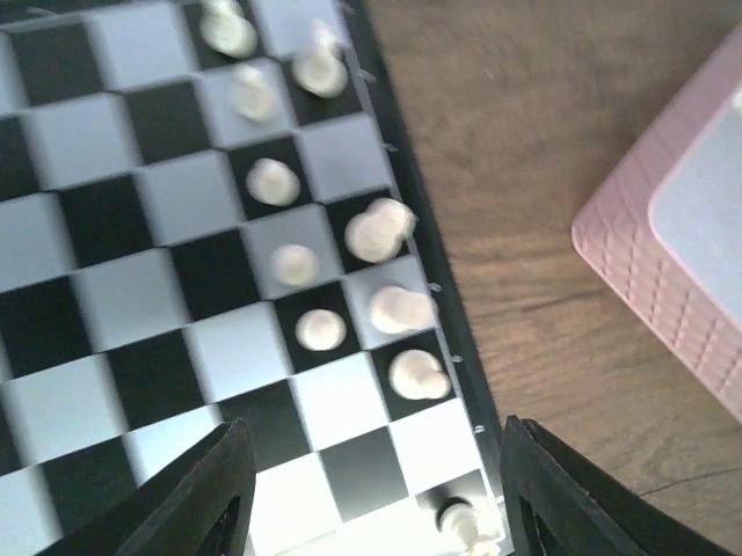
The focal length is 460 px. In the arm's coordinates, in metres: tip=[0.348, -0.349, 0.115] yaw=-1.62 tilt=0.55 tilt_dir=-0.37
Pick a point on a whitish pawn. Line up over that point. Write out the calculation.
Whitish pawn: at (320, 329)
Spot straight below the gripper: (335, 385)
Offset right in the picture ≈ -0.006 m
Offset up in the picture ≈ 0.023 m
Picture right, in the arm's axes = (cos(yaw), sin(yaw)) = (cos(-1.62), sin(-1.62)) = (-0.049, -0.999)
Picture up, in the arm's axes = (-sin(yaw), cos(yaw)) = (0.999, -0.049)
Move = offset right × picture right + offset up × picture up = -0.006 × (-0.049, -0.999) + 0.023 × (0.999, -0.049) = (0.023, 0.005) m
Target = tip + move = (0.348, -0.349) + (0.023, 0.005) = (0.371, -0.344) m
Distance to move = √(0.023² + 0.005²) = 0.024 m
Already lined up (within 0.02 m)? 0.024 ≥ 0.02, so no
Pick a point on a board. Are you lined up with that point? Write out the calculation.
Board: at (147, 319)
Spot straight below the gripper: (335, 385)
Offset right in the picture ≈ -0.071 m
Offset up in the picture ≈ 0.028 m
Picture right, in the arm's axes = (cos(yaw), sin(yaw)) = (cos(-1.62), sin(-1.62)) = (-0.049, -0.999)
Picture up, in the arm's axes = (-sin(yaw), cos(yaw)) = (0.999, -0.049)
Move = offset right × picture right + offset up × picture up = -0.071 × (-0.049, -0.999) + 0.028 × (0.999, -0.049) = (0.031, 0.070) m
Target = tip + move = (0.348, -0.349) + (0.031, 0.070) = (0.379, -0.279) m
Distance to move = √(0.031² + 0.070²) = 0.077 m
Lined up (within 0.02 m)? 0.077 ≥ 0.02, so no
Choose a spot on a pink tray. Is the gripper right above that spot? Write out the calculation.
Pink tray: at (684, 294)
Spot straight below the gripper: (335, 385)
Offset right in the picture ≈ 0.145 m
Offset up in the picture ≈ 0.036 m
Picture right, in the arm's axes = (cos(yaw), sin(yaw)) = (cos(-1.62), sin(-1.62)) = (-0.049, -0.999)
Picture up, in the arm's axes = (-sin(yaw), cos(yaw)) = (0.999, -0.049)
Move = offset right × picture right + offset up × picture up = 0.145 × (-0.049, -0.999) + 0.036 × (0.999, -0.049) = (0.029, -0.147) m
Target = tip + move = (0.348, -0.349) + (0.029, -0.147) = (0.377, -0.496) m
Distance to move = √(0.029² + (-0.147)²) = 0.150 m
Lined up (within 0.02 m)? 0.150 ≥ 0.02, so no
